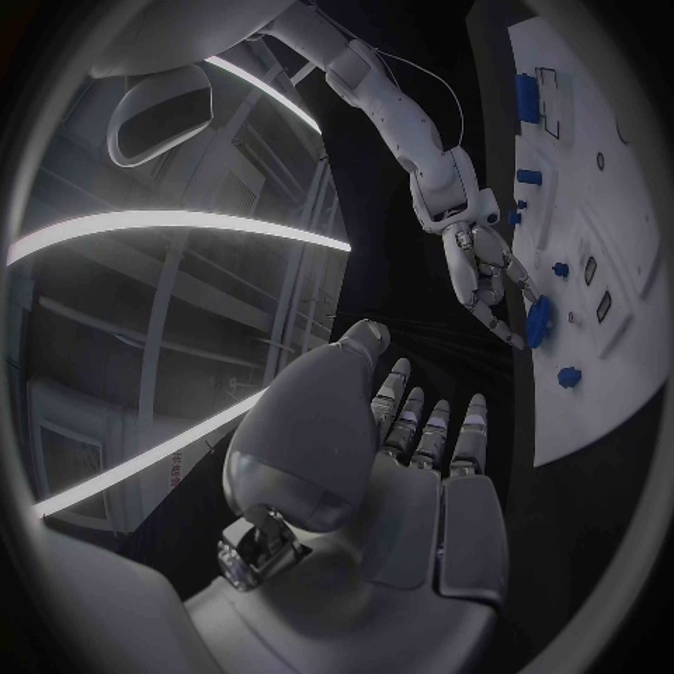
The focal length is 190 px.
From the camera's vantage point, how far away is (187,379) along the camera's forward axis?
194.9 cm

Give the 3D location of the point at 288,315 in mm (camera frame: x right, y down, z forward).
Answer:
(-751, -269, 2723)

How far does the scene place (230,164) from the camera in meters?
2.05

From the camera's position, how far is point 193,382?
79.04 inches

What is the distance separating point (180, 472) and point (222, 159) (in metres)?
3.24

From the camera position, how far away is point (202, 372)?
210.6 cm

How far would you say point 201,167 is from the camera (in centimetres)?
174.5

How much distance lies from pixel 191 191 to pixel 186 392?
2.02 meters

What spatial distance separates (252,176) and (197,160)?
0.86 meters

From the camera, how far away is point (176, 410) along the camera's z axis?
182.9 cm

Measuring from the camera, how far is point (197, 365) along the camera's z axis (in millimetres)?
2049

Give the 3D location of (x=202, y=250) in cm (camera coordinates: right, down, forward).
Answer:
(-166.2, -85.0, 189.0)

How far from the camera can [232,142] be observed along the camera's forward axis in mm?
1998

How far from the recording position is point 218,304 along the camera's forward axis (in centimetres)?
193.6

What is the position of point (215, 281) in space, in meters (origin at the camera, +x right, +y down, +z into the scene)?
(-1.557, -0.568, 2.070)

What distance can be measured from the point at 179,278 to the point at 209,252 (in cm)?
54.0

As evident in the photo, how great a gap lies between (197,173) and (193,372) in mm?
2070
